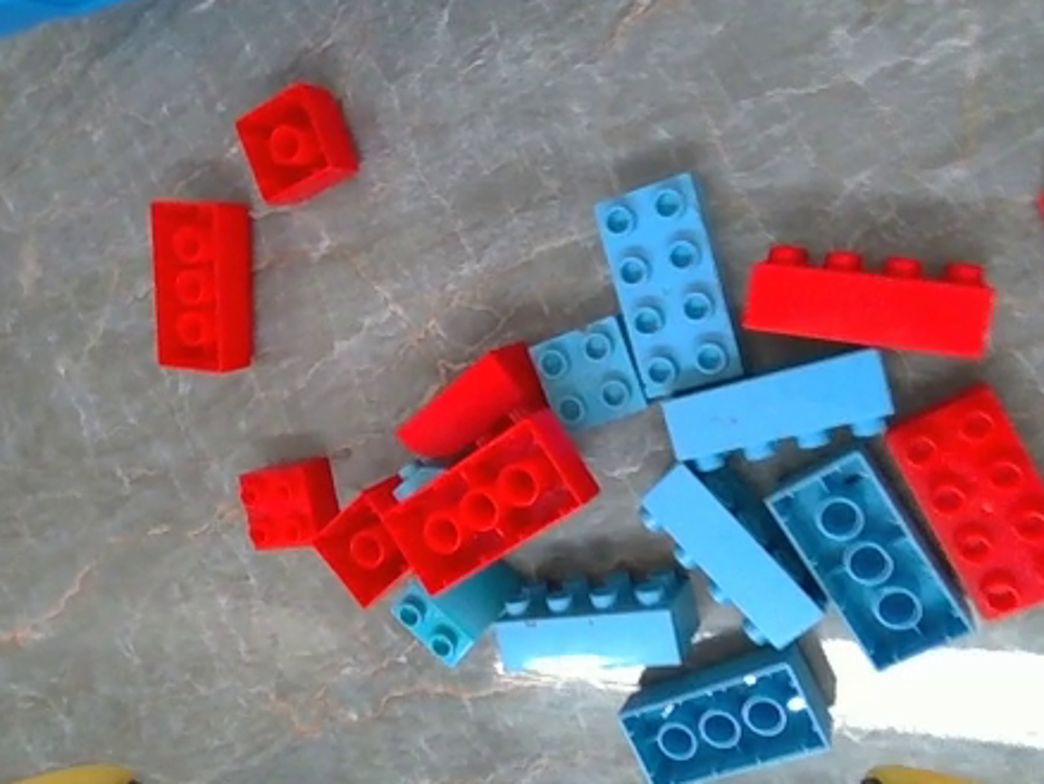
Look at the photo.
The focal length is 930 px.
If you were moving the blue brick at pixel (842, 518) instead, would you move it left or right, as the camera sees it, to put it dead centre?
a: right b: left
b
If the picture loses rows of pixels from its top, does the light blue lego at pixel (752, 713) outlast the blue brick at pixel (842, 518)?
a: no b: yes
b
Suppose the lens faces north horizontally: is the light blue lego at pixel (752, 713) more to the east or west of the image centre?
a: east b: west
a
